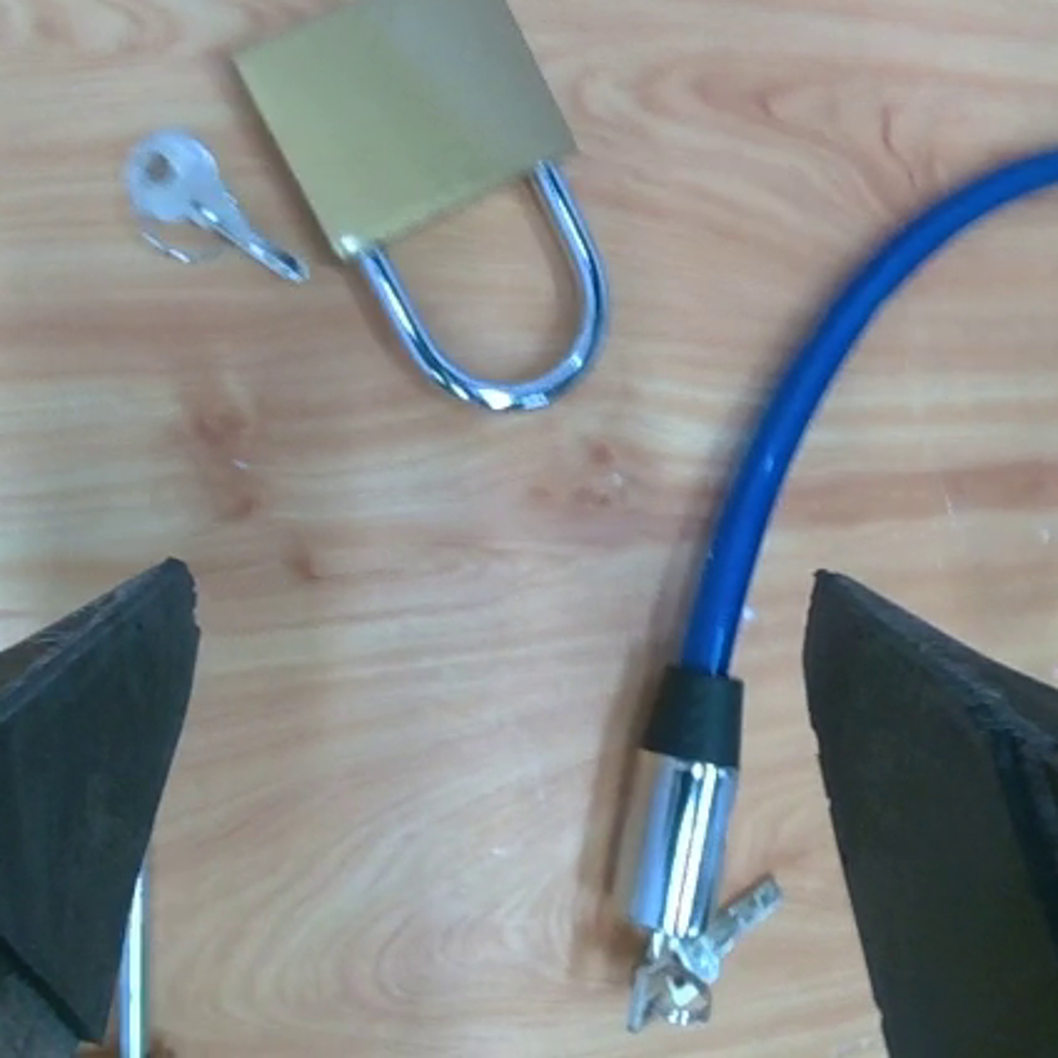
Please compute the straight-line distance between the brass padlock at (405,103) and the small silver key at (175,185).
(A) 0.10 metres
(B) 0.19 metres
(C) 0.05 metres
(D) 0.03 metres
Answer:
C
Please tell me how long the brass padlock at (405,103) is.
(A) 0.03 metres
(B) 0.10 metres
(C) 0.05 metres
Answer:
B
